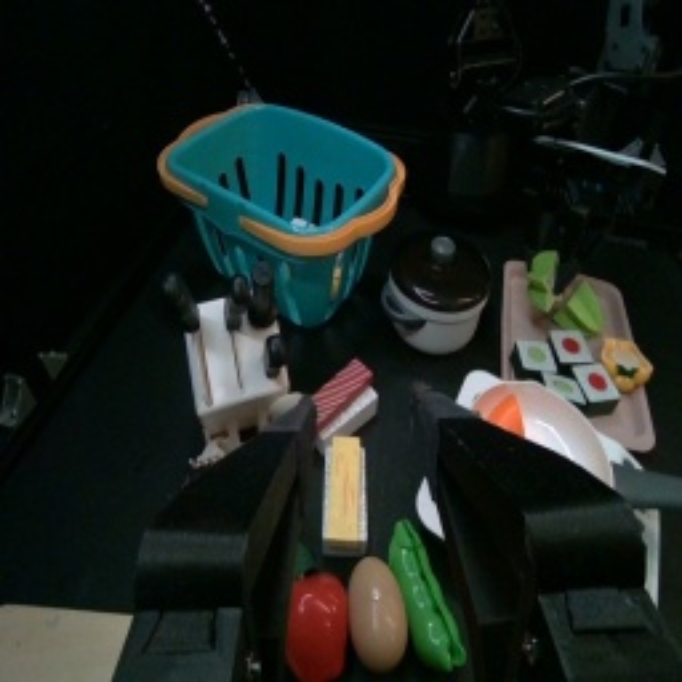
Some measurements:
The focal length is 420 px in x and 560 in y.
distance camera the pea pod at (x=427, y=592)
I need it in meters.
0.320 m
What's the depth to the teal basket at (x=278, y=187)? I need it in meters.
0.649 m
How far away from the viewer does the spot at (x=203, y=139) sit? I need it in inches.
21.7 in
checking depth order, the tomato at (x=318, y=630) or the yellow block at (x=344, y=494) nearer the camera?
The tomato
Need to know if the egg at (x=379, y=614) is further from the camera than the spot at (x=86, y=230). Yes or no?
No
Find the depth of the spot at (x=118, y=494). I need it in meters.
0.405 m
